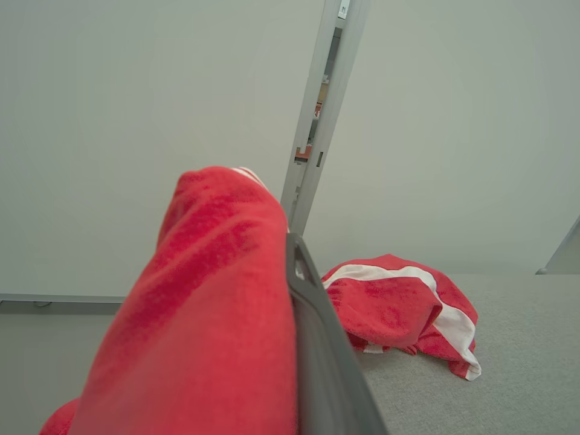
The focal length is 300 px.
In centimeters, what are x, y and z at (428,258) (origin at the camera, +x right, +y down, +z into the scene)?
(41.6, 12.5, 91.5)

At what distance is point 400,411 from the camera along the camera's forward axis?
28.9cm

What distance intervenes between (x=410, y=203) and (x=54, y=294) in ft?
2.984

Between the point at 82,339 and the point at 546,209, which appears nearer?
the point at 82,339

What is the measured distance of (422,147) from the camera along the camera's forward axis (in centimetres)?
74.0

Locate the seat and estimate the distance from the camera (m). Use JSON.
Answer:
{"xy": [548, 363], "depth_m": 0.388}

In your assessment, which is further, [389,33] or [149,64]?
[389,33]

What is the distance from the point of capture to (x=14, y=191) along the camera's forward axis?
20.74 inches

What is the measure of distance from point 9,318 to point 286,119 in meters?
0.796

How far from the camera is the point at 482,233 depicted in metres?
0.932

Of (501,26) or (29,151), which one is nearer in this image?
(29,151)

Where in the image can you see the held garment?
(210, 315)

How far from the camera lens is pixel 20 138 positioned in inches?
19.39

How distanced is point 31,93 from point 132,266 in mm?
394

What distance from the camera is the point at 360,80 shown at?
0.628 metres

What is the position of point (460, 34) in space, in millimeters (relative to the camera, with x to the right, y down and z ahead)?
(363, -391, 639)

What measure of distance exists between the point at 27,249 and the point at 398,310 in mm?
721

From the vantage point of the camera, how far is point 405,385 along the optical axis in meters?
0.317

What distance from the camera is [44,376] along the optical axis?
0.549 metres
